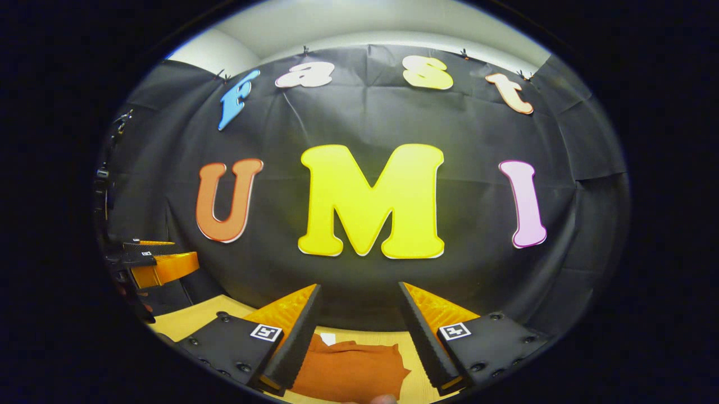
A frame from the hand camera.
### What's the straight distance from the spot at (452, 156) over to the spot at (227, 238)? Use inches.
27.3 inches

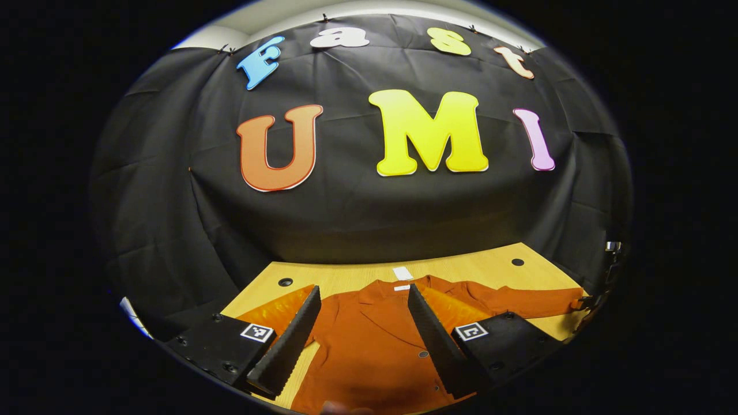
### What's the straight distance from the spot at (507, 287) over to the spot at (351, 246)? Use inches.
20.1 inches

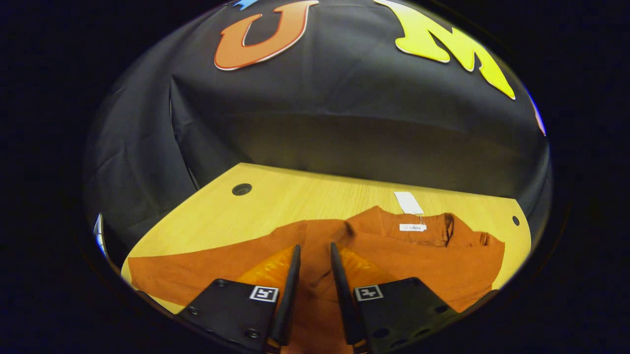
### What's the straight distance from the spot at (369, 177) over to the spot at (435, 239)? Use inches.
9.4 inches

